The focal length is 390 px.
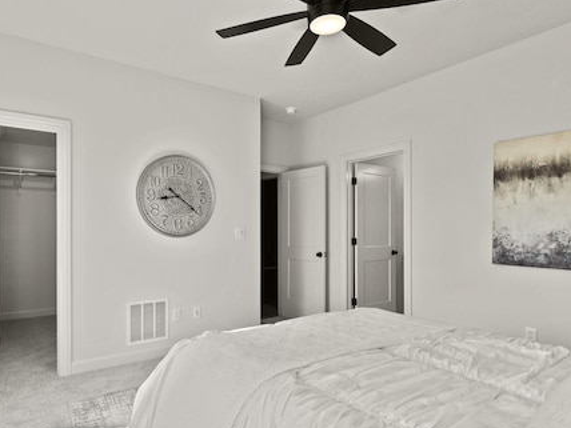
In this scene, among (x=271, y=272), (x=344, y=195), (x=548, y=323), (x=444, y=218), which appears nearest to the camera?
(x=548, y=323)

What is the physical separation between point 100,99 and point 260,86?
5.23 ft

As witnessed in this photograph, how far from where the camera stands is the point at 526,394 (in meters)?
1.41

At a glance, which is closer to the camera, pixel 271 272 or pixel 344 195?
pixel 344 195

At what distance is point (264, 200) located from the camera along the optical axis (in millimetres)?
6720

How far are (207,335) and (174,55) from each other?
8.10 ft

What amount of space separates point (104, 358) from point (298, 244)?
276 cm

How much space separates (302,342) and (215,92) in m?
3.03

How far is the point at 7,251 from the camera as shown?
4801 mm

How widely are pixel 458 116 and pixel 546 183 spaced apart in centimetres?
95

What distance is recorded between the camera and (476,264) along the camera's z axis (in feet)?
11.8

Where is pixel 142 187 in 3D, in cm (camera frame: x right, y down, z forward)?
(-134, -25, 354)

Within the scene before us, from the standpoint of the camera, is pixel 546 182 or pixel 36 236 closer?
pixel 546 182

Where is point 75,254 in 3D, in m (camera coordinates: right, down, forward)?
(-1.77, 0.34, 3.14)

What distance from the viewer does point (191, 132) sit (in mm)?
3905

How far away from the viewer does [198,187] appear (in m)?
3.93

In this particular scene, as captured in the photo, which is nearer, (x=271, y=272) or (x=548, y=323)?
(x=548, y=323)

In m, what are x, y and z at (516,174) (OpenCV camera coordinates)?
(1.81, -0.32, 3.35)

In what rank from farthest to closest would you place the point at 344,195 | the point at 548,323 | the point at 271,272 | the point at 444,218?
the point at 271,272 > the point at 344,195 > the point at 444,218 > the point at 548,323

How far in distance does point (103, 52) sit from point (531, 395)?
11.7 feet

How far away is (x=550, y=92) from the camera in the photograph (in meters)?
3.22

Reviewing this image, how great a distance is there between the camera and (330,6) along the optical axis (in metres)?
2.09

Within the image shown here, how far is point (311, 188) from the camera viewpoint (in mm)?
5049
